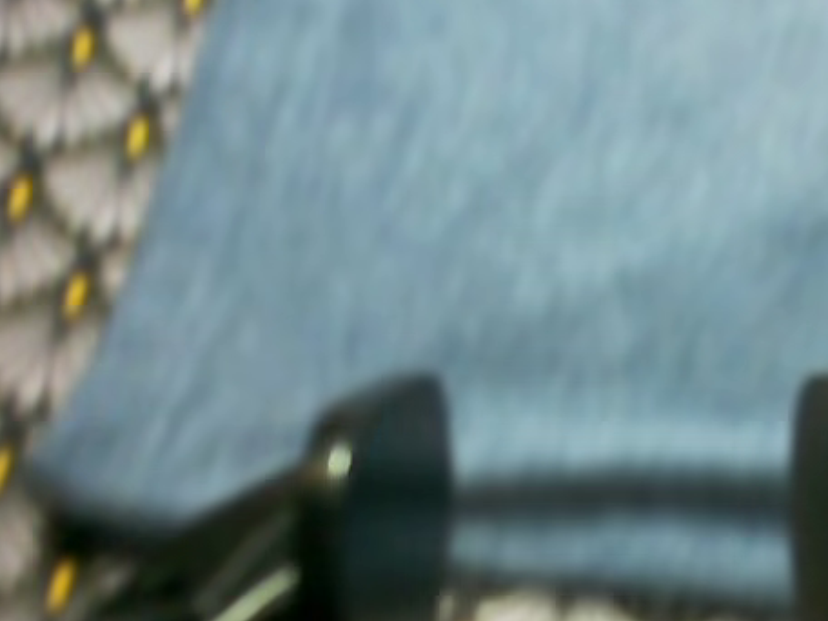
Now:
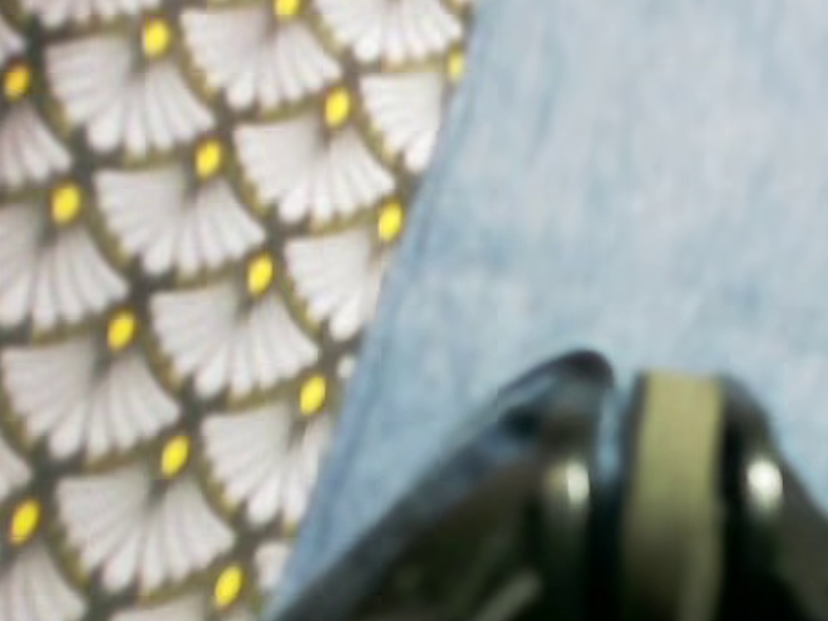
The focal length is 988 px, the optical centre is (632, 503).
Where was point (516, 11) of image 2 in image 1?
out of view
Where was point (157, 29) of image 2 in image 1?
out of view
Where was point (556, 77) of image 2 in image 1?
out of view
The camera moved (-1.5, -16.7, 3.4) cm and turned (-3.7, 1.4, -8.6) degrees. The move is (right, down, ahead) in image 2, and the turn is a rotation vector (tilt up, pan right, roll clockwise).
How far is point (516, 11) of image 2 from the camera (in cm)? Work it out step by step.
In image 1: out of view, so can't triangulate
Depth by eye ≈ 22.0 cm
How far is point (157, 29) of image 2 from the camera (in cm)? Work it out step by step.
In image 1: out of view, so can't triangulate
Depth by eye ≈ 20.8 cm
